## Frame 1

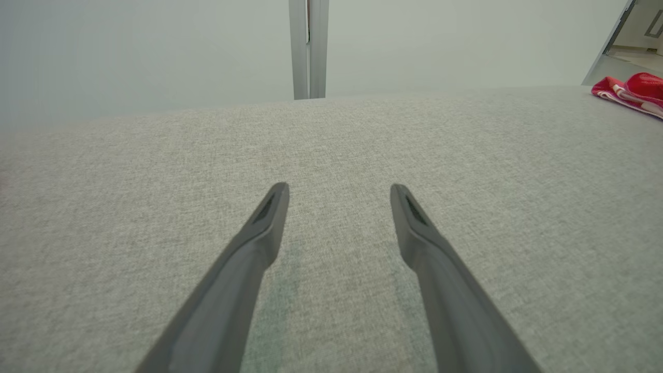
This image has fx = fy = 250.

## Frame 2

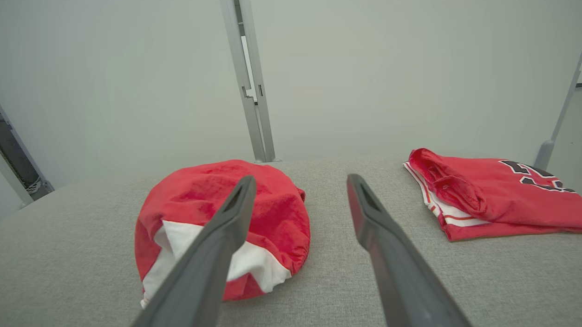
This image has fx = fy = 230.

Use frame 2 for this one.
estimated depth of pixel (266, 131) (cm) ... 81
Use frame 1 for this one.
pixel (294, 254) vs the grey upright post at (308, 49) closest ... pixel (294, 254)
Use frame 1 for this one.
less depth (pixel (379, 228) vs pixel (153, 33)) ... pixel (379, 228)
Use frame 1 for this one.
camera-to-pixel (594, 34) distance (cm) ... 75
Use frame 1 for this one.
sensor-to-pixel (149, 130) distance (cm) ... 21
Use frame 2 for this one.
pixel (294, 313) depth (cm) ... 21
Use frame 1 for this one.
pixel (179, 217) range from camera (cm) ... 13
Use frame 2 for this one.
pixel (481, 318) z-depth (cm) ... 19
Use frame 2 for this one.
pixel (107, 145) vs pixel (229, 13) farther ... pixel (107, 145)
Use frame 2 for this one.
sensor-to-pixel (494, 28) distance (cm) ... 61
